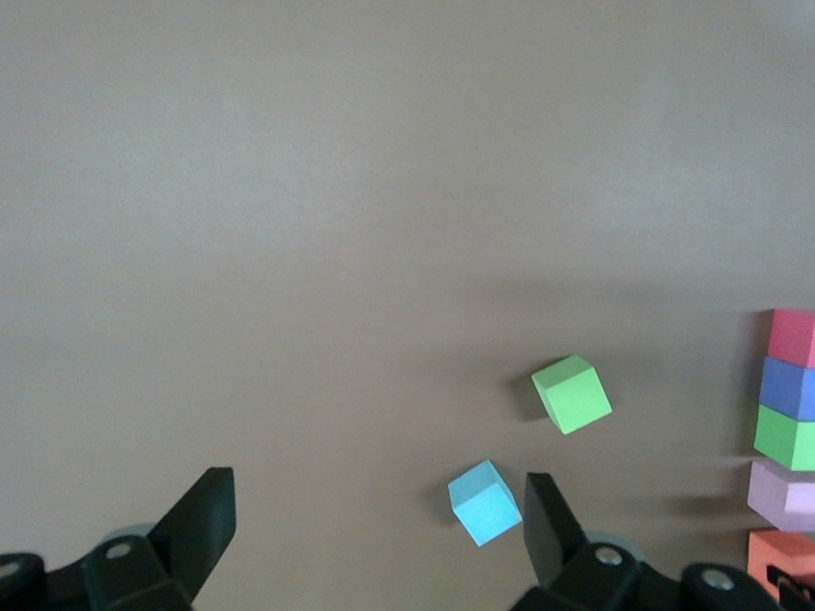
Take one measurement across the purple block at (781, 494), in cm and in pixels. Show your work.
True size ≈ 7.5 cm
Edge pixels: (781, 465), (781, 530)
Size in pixels = 530 - 465 = 65 px
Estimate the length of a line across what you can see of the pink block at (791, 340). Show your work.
True size ≈ 6.2 cm
Edge pixels: (791, 309), (791, 363)
Size in pixels = 363 - 309 = 54 px
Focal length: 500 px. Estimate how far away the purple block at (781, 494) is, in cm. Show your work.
Distance from the camera = focal length × true size / size in pixels = 500 × 7.5 / 65 = 57.7 cm
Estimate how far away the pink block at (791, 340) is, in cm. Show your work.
Distance from the camera = focal length × true size / size in pixels = 500 × 6.2 / 54 = 57.4 cm
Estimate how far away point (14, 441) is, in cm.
60.1
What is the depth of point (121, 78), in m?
0.532
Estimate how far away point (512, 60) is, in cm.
54.0
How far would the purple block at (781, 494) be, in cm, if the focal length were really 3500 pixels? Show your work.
Distance from the camera = focal length × true size / size in pixels = 3500 × 7.5 / 65 = 403.8 cm
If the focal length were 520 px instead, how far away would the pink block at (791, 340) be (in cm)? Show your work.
Distance from the camera = focal length × true size / size in pixels = 520 × 6.2 / 54 = 59.7 cm
